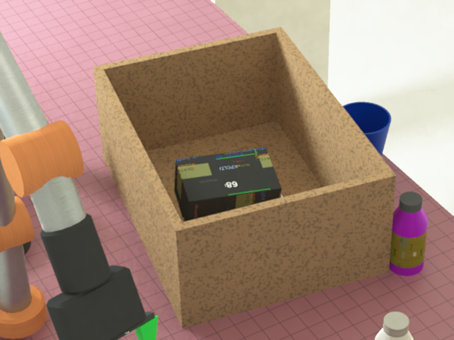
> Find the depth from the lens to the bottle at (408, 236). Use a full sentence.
The camera is separated from the bottle at (408, 236) by 1.62 m.
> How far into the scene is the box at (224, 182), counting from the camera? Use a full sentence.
The box at (224, 182) sits 1.61 m from the camera.
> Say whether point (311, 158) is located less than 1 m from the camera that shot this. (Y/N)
N
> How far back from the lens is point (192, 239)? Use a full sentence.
The depth of point (192, 239) is 1.51 m.
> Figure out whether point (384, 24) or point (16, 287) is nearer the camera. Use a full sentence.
Point (16, 287) and point (384, 24) differ in depth, and the closer of them is point (16, 287).
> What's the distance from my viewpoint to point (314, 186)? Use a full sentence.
In this image, the depth of point (314, 186) is roughly 1.82 m.
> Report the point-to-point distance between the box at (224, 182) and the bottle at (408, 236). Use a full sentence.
The actual distance between the box at (224, 182) and the bottle at (408, 236) is close to 0.26 m.
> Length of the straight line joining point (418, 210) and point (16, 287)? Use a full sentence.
The straight-line distance between point (418, 210) and point (16, 287) is 0.54 m.
